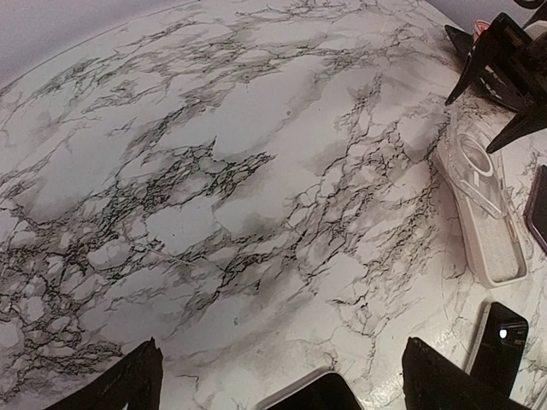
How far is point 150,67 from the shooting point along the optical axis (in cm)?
28.9

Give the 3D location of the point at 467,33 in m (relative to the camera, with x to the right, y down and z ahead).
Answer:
(0.354, -0.333, 0.391)

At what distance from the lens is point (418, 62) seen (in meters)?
0.35

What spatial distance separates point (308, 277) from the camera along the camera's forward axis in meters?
0.22

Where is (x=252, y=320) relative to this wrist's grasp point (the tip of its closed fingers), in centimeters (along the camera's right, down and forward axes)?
(-2.0, 2.7, 10.7)

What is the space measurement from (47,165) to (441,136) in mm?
436

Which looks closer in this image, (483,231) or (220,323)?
(220,323)

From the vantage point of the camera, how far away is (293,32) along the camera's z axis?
34.1cm

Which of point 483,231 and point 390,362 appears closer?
point 390,362

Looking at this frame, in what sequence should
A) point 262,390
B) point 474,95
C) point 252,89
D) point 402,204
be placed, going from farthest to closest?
point 474,95
point 252,89
point 402,204
point 262,390

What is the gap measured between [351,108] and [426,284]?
0.641ft

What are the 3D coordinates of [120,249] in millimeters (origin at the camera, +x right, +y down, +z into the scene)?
(-128, 31, 207)

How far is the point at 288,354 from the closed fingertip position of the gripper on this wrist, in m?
0.11

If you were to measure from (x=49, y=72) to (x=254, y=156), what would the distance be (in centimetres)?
32.6

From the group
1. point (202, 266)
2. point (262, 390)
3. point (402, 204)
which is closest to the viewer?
point (262, 390)

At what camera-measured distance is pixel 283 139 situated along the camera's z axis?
0.869 ft

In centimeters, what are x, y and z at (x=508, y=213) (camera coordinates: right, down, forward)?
(23.6, 0.2, 23.2)

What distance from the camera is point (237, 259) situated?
216 mm

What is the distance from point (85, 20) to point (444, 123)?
0.53 m

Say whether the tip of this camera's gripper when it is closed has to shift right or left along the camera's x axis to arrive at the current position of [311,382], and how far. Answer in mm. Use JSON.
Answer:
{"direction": "right", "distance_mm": 22}

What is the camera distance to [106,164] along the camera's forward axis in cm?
23.5

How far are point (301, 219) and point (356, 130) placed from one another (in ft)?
0.39

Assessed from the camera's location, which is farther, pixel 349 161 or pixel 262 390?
pixel 349 161

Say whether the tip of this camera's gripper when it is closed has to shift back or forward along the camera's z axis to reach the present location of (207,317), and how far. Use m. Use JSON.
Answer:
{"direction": "forward", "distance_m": 0.104}

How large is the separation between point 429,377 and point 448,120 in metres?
0.34

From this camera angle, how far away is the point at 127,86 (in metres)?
0.27

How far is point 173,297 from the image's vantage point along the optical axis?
0.20 m
